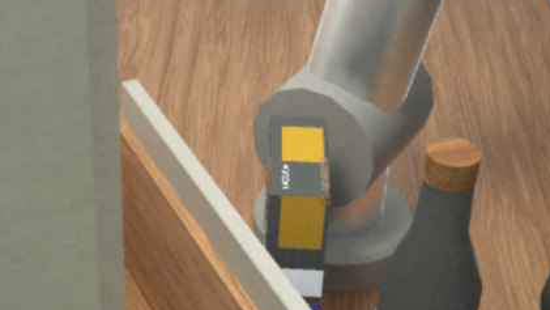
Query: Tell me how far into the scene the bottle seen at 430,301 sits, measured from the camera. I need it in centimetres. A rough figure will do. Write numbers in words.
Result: Sixty-seven centimetres
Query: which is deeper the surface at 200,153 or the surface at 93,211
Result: The surface at 200,153
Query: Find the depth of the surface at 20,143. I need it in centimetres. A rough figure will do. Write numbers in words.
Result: Twenty-seven centimetres
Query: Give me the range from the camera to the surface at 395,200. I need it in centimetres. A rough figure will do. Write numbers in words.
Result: Ninety-four centimetres
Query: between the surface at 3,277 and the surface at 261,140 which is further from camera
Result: The surface at 261,140
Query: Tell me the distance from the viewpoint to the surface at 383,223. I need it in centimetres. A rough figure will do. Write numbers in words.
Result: Ninety-one centimetres
